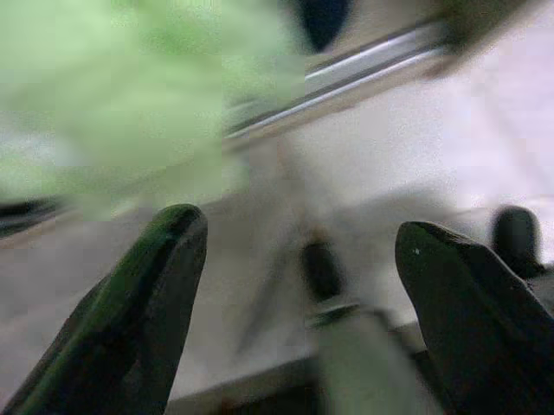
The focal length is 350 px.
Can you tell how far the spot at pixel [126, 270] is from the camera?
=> 67 millimeters
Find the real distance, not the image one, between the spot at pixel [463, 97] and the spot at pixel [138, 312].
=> 675 millimeters
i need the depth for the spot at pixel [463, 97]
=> 603 millimeters
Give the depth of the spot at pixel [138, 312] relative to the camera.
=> 60 millimeters
